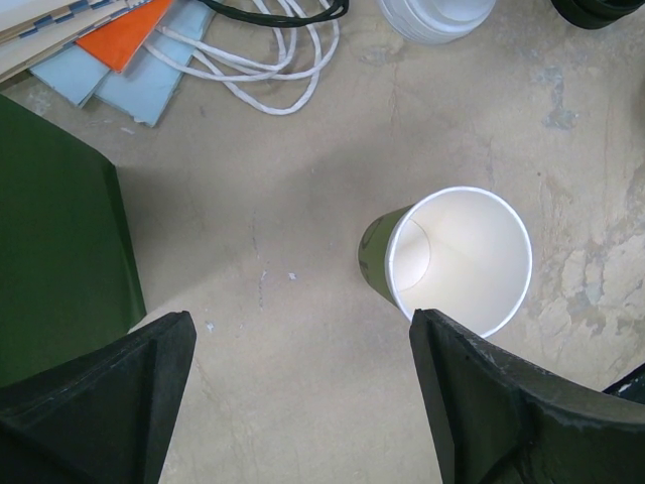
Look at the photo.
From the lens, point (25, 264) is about 148 mm away.
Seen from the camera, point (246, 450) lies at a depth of 330 mm.
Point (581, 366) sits 390 mm from the camera.
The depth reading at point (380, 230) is 278 mm.
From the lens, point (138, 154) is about 307 mm away.
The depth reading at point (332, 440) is 344 mm.
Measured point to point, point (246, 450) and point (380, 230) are 199 mm apart.
